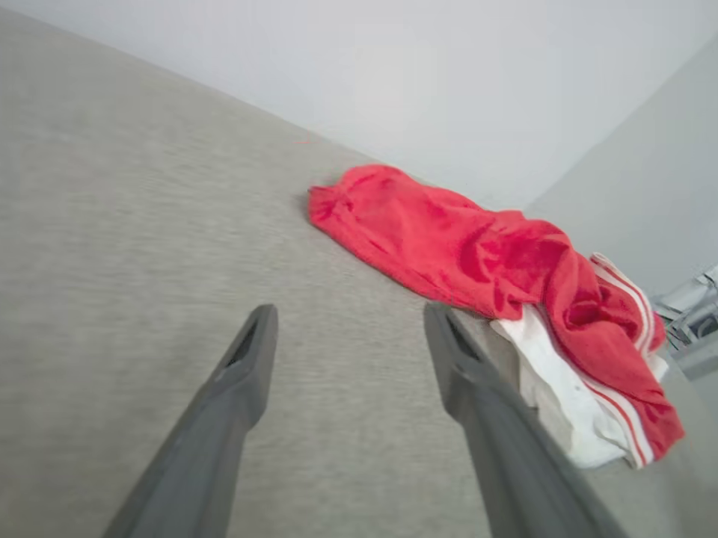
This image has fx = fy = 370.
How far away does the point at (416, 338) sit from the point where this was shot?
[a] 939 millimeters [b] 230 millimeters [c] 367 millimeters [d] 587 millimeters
b
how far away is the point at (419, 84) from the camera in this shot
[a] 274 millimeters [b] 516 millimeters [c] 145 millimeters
b
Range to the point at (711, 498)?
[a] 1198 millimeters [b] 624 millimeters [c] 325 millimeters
c
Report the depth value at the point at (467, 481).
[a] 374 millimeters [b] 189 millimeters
b
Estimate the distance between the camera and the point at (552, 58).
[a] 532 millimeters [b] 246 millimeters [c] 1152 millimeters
a
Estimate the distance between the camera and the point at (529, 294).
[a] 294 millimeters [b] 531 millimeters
a
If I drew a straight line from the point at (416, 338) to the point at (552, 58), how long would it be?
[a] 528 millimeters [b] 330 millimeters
a
